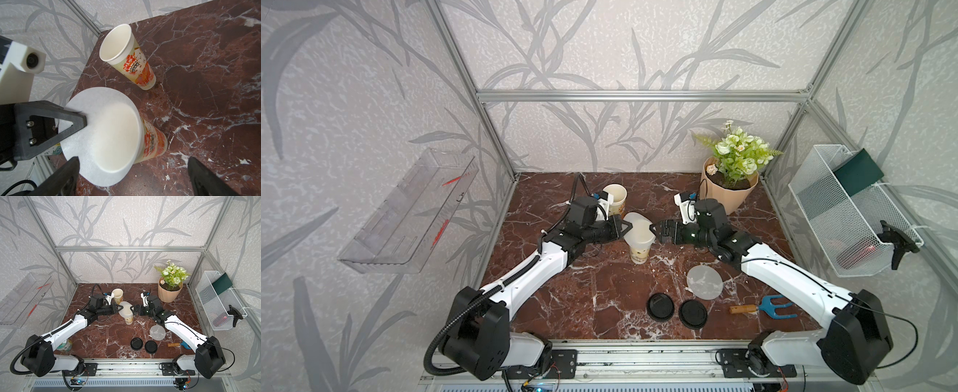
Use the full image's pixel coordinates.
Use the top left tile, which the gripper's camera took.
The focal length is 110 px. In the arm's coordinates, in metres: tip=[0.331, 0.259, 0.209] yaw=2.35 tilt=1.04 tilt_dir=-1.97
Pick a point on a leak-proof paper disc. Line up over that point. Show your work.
Leak-proof paper disc: pixel (101, 118)
Where the gripper would land: (181, 159)
Gap right in the image ≈ -0.063 m
Gap up in the image ≈ 0.049 m
Image right, in the arm's axes = (cos(yaw), sin(yaw)) = (cos(2.35), sin(2.35)) = (-0.703, 0.711)
Image up, in the arm's axes = (-sin(yaw), cos(yaw)) = (-0.711, -0.703)
Move = gap right × image right + gap up × image up = -0.063 × (-0.703, 0.711) + 0.049 × (-0.711, -0.703) = (0.009, -0.079) m
Target = tip + move = (0.331, 0.259) + (0.009, -0.079) = (0.340, 0.180) m
Distance to move = √(0.009² + (-0.079)²) = 0.080 m
Lined up before the move (within 0.02 m)? 0.080 ≥ 0.02, so no
